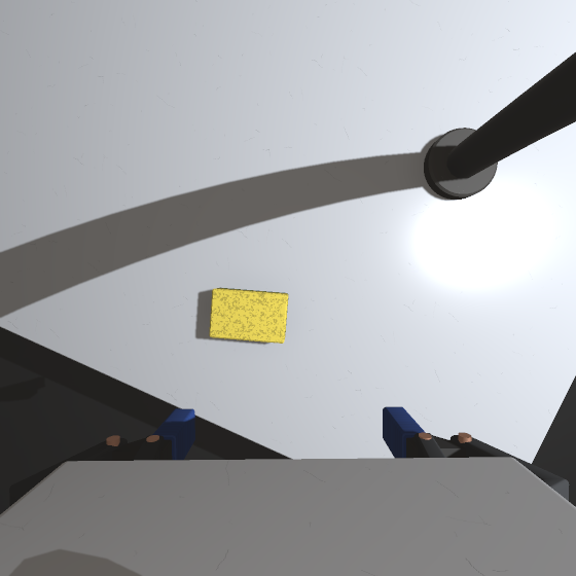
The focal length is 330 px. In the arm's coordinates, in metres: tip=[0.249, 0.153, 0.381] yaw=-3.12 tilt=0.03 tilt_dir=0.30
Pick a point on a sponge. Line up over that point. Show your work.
Sponge: at (248, 315)
Where the gripper would land: (294, 325)
Gap right in the image ≈ -0.061 m
Gap up in the image ≈ 0.019 m
Image right, in the arm's axes = (cos(yaw), sin(yaw)) = (cos(-3.12), sin(-3.12)) = (-1.000, -0.022)
Image up, in the arm's axes = (-sin(yaw), cos(yaw)) = (0.022, -1.000)
Move = gap right × image right + gap up × image up = -0.061 × (-1.000, -0.022) + 0.019 × (0.022, -1.000) = (0.061, -0.018) m
Goal = tip + move = (0.249, 0.153) + (0.061, -0.018) = (0.310, 0.135) m
Length of the move = √(0.061² + (-0.018)²) = 0.064 m
Lined up already (within 0.02 m)? 0.064 ≥ 0.02, so no
